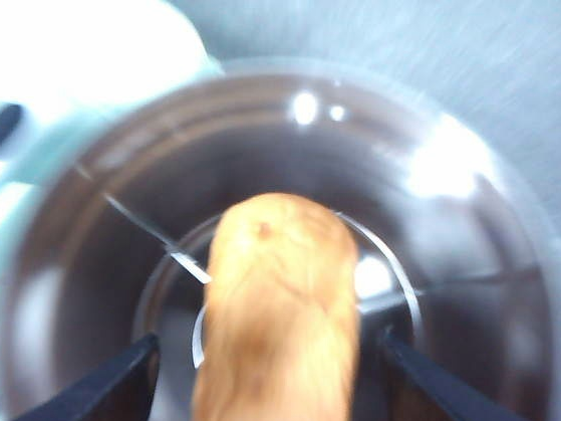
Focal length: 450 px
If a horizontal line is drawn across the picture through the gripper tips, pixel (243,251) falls above it.
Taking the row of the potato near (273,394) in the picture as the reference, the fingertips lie above it.
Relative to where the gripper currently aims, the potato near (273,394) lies 1 millimeter to the right and 9 millimeters down.
